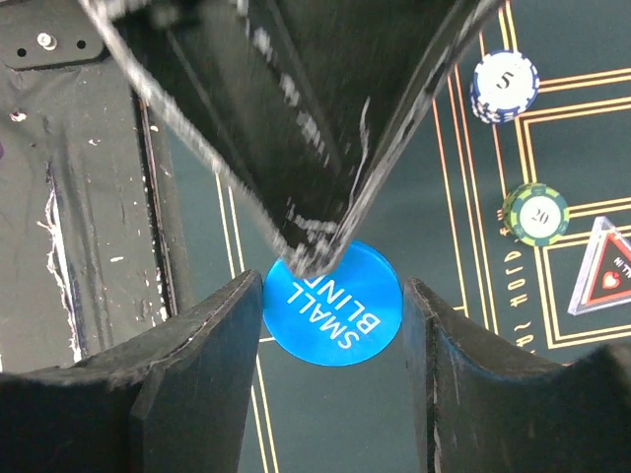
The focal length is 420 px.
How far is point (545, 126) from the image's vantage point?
0.942ft

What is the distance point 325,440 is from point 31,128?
30.0cm

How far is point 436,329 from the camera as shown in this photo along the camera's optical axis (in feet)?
0.30

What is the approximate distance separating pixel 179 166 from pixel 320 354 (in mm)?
200

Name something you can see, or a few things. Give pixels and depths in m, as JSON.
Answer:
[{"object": "triangular marker", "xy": [619, 269], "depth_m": 0.277}, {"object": "green chip", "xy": [536, 214], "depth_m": 0.269}]

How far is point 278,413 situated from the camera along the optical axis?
30.3 cm

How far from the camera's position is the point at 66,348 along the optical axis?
0.31 metres

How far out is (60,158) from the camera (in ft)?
1.01

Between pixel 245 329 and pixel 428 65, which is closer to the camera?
pixel 428 65

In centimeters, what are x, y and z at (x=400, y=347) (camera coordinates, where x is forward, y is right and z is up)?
(29.7, 6.1, -7.9)

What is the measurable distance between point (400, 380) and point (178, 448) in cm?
24.2

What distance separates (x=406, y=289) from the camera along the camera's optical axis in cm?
13.0

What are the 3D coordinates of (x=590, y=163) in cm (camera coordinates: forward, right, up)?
(28.6, 19.6, 5.2)

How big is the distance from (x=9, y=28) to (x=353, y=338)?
1.058ft

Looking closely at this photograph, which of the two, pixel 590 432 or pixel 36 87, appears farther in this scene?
pixel 36 87

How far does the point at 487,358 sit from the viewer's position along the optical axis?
7.5 cm

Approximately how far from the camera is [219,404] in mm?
102

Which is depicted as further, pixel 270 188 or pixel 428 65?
pixel 270 188
